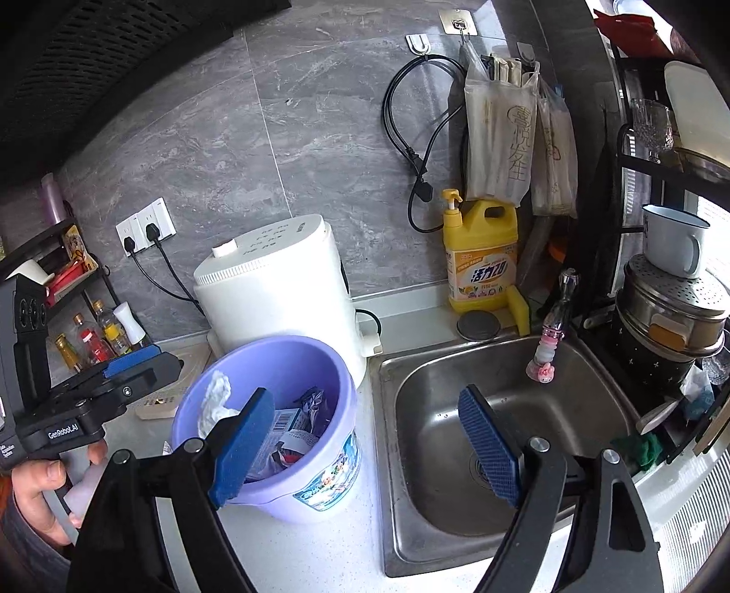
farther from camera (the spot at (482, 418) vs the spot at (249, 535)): The spot at (249, 535)
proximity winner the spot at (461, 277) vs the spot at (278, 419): The spot at (278, 419)
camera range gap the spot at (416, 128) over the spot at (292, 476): 0.237 m
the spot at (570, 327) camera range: 0.422 m
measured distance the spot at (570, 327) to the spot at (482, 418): 0.477 m
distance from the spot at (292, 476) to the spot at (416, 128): 0.513 m
